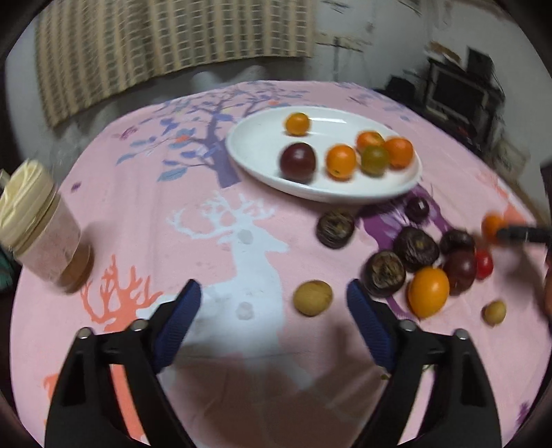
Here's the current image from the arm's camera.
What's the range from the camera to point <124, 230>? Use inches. The camera is 7.3 inches from point <124, 230>.
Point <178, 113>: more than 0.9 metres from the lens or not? Nope
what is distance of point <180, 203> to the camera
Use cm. About 21.3 centimetres.
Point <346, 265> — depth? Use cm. Point <346, 265> sits about 16.5 centimetres away.
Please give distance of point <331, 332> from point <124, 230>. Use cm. Somewhere around 21.7 centimetres.
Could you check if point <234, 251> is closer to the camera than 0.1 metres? Nope
